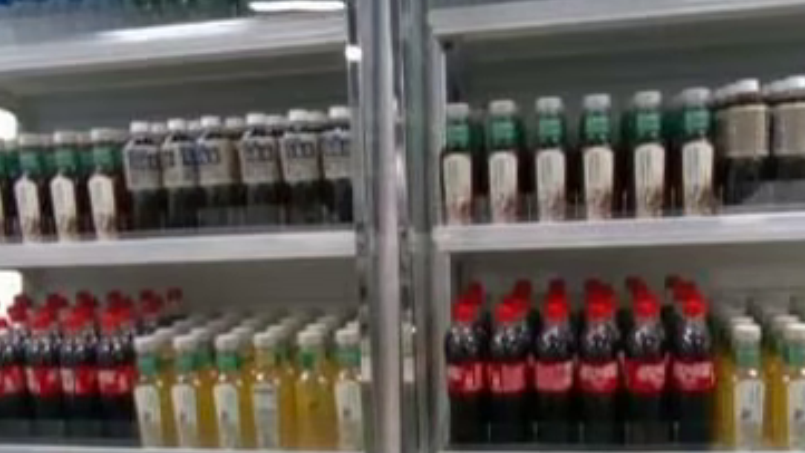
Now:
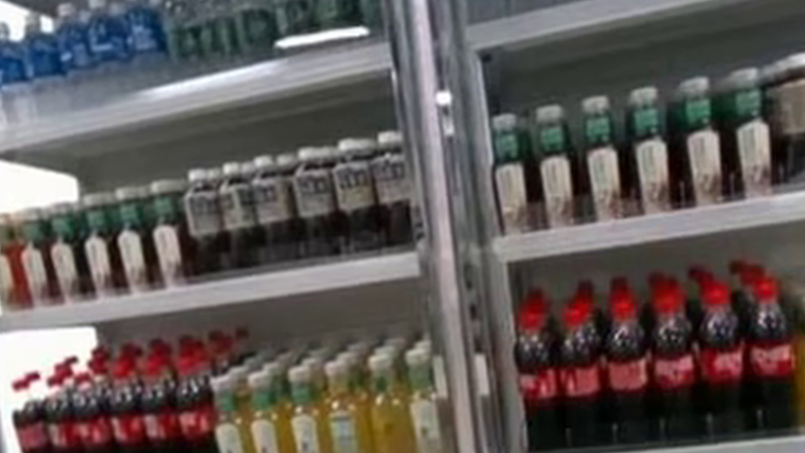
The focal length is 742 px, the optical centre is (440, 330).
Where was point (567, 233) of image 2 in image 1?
[509, 229]
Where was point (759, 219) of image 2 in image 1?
[695, 237]
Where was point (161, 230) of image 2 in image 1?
[97, 180]
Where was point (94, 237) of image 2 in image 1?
[25, 179]
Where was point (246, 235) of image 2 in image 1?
[185, 195]
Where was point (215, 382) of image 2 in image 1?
[139, 342]
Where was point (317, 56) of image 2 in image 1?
[275, 21]
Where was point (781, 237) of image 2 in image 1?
[715, 257]
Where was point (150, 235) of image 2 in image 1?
[85, 183]
